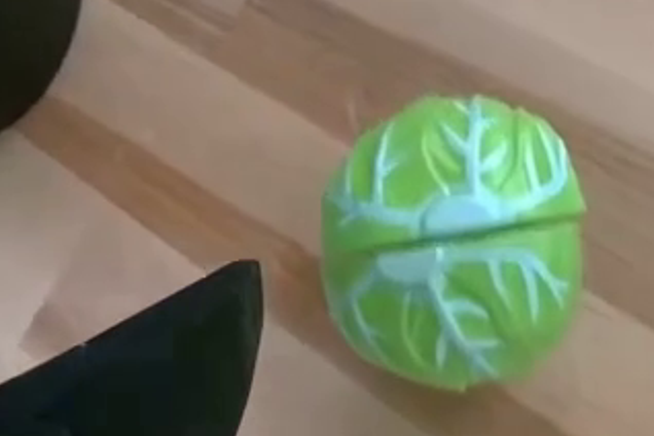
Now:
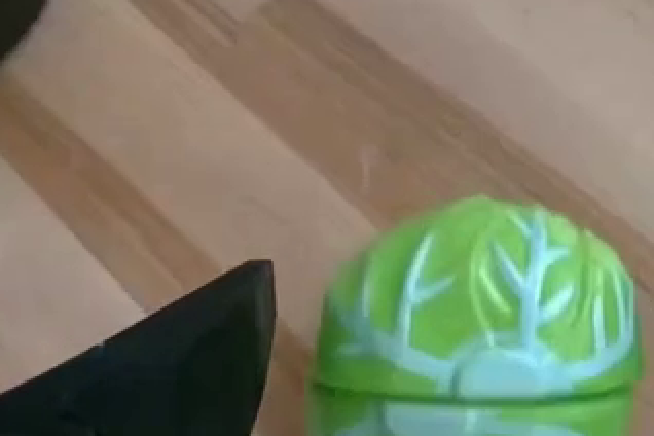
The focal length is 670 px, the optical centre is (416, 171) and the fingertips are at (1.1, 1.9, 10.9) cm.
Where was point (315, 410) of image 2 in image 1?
[329, 280]
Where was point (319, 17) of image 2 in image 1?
out of view
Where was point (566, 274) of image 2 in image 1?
[500, 135]
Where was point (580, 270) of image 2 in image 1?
[512, 131]
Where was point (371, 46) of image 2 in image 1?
[343, 15]
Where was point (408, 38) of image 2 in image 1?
[369, 0]
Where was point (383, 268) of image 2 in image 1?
[358, 156]
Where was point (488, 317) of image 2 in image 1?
[441, 174]
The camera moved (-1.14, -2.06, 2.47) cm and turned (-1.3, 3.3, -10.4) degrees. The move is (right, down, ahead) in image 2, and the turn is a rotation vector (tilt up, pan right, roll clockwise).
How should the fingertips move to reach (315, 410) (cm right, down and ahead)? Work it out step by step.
In image 1: (329, 280)
Lens distortion: small
Without the rotation = (329, 280) rotated by (1.3, -3.3, 10.4) degrees = (273, 244)
Parallax in y = 244 - 410 = -166 px
Pixels from centre = 244 - 171 = 73 px
Depth = (focal length * move down - pixels from centre * move ahead) / parallax = (670 * (-2.06) - 73 * 2.47) / (-166) = (-1380.2 - 180.31) / (-166) = -1560.51 / (-166) = 9.4 cm
Right of the camera = (x - centre x) * depth / focal length = (315 - 416) * 9.4 / 670 = -1.4 cm
Down from the camera = (y - centre y) * depth / focal length = (410 - 171) * 9.4 / 670 = 3.4 cm
From the fingertips = (right, down, depth) - fingertips = (-1.4, 3.4, 9.4) - (1.1, 1.9, 10.9) = (-2.5, 1.5, -1.5) cm
Between the fingers? maybe
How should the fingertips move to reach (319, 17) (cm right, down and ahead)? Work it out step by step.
In image 1: out of view, so can't triangulate
Depth ~ 14.1 cm
Right of the camera = (x - centre x) * depth / focal length = (319 - 416) * 14.1 / 670 = -2.0 cm
Down from the camera = (y - centre y) * depth / focal length = (17 - 171) * 14.1 / 670 = -3.2 cm
From the fingertips = (right, down, depth) - fingertips = (-2.0, -3.2, 14.1) - (1.1, 1.9, 10.9) = (-3.1, -5.1, 3.2) cm
Between the fingers? no
